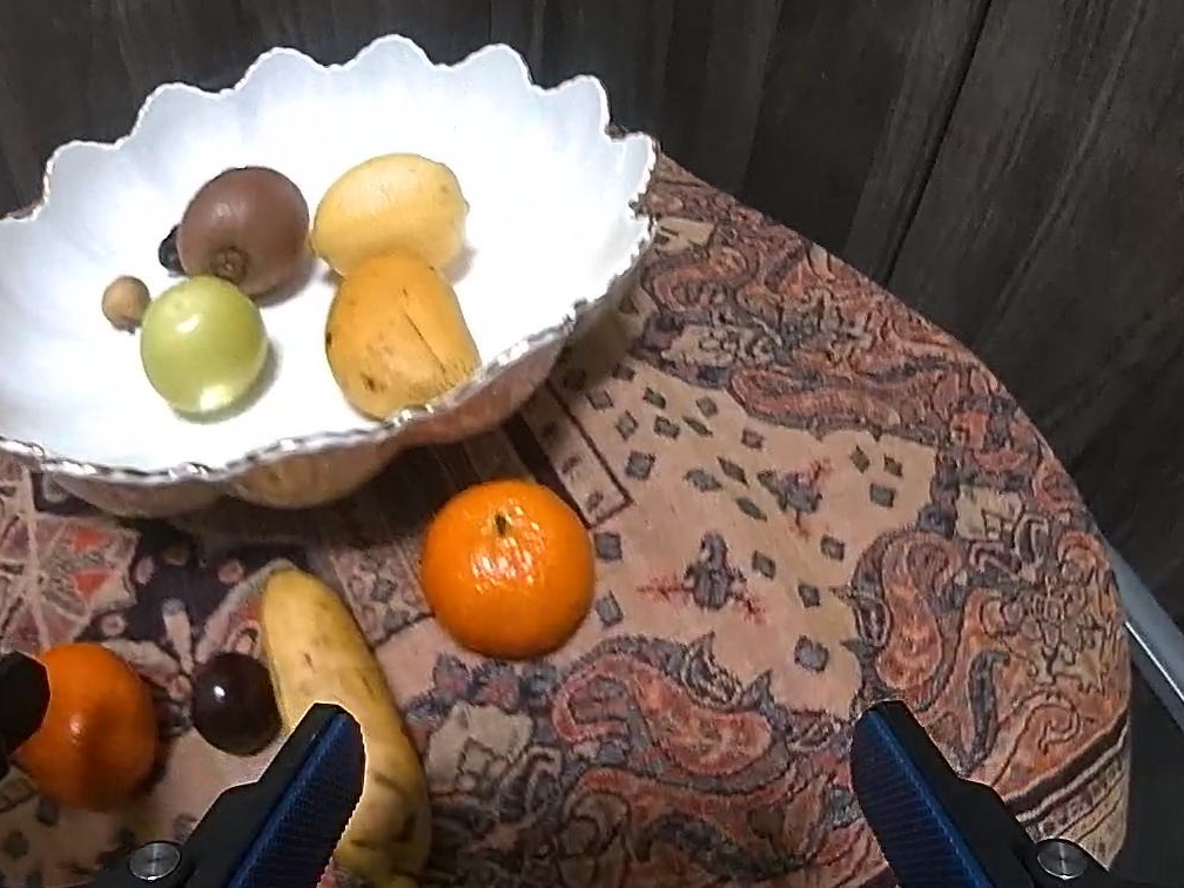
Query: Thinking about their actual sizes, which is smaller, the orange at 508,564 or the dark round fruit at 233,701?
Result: the dark round fruit
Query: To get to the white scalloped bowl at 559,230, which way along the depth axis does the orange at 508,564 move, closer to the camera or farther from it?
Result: farther
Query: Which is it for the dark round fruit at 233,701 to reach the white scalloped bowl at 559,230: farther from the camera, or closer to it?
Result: farther
